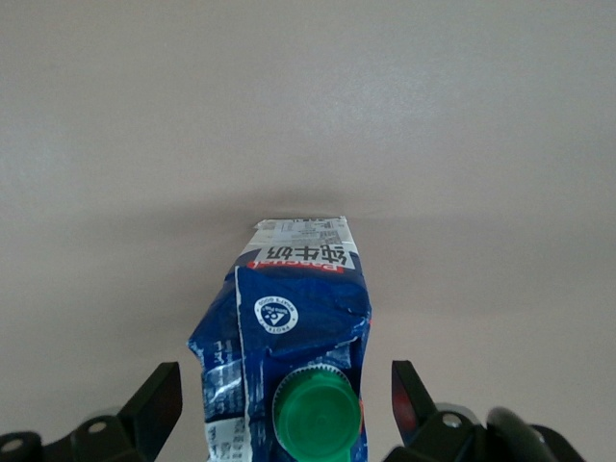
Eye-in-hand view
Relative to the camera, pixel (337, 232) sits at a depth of 272 mm.
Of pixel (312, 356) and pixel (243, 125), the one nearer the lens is pixel (312, 356).
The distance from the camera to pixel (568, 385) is 352 mm.
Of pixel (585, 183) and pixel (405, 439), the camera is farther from pixel (585, 183).
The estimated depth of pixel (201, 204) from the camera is 318 mm.
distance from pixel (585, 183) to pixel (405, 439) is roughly 295 mm
